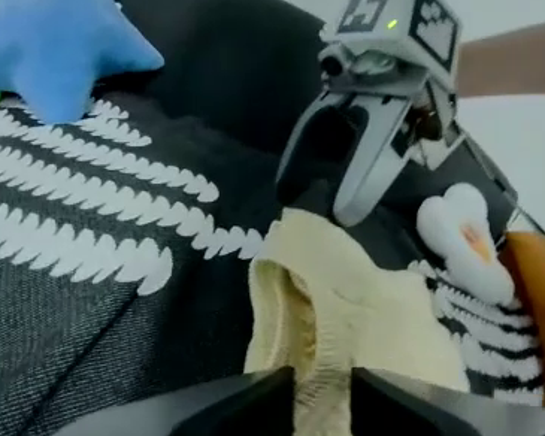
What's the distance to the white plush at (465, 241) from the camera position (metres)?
0.368
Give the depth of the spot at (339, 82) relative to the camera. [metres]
0.172
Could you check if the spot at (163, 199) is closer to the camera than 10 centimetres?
no
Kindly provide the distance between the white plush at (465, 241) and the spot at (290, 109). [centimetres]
44.5
